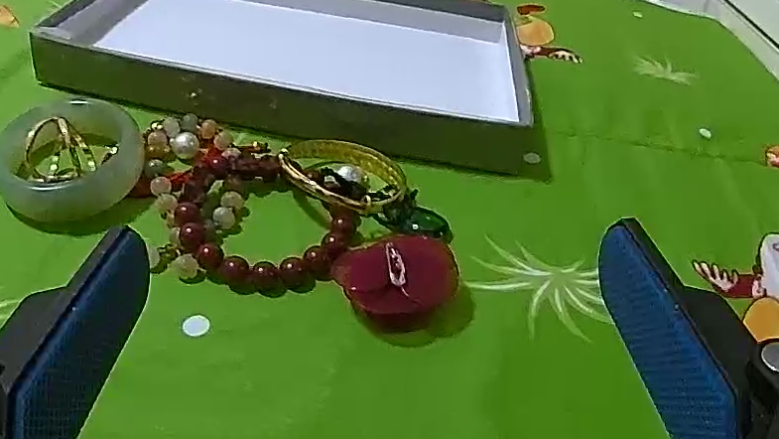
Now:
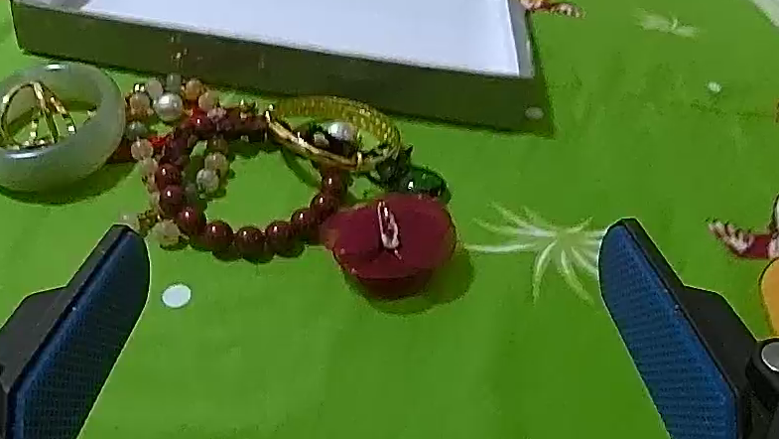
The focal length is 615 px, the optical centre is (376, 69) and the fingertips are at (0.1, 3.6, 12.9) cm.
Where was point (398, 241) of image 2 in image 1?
[405, 279]
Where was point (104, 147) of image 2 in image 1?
[124, 182]
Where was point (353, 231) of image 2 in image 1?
[362, 269]
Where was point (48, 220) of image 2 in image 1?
[68, 249]
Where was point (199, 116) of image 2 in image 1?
[215, 155]
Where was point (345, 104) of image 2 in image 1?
[353, 148]
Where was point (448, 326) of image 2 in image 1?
[448, 357]
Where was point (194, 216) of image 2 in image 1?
[212, 251]
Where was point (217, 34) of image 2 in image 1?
[229, 75]
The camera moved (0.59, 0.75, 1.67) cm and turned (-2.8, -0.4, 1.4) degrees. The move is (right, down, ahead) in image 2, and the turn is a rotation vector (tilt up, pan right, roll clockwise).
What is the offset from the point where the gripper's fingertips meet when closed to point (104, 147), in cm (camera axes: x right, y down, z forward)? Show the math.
In image 1: (124, 182)
Lens distortion: too large to triangulate
Estimated depth ≈ 24.3 cm
Right of the camera ≈ -11.6 cm
Down from the camera ≈ 3.3 cm
From the fingertips = (right, down, depth) − fingertips = (-11.6, 3.3, 24.3) − (0.1, 3.6, 12.9) = (-11.7, -0.3, 11.4) cm
Between the fingers? no
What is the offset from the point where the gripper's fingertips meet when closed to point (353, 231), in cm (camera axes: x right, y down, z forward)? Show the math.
In image 1: (362, 269)
Lens distortion: small
Without the rotation = (362, 269) rotated by (2.8, 0.4, -1.4) degrees = (371, 236)
Parallax in x = 371 − 353 = 18 px
Pixels from centre = 371 − 376 = -5 px
Depth = (focal length × move right − pixels from centre × move ahead) / parallax = (615 × 0.59 − (-5) × 1.67) / 18 = (362.85 − (-8.35)) / 18 = 371.2 / 18 = 20.6 cm
Right of the camera ≈ -0.8 cm
Down from the camera ≈ 5.6 cm
From the fingertips = (right, down, depth) − fingertips = (-0.8, 5.6, 20.6) − (0.1, 3.6, 12.9) = (-0.9, 2.0, 7.7) cm
Between the fingers? no
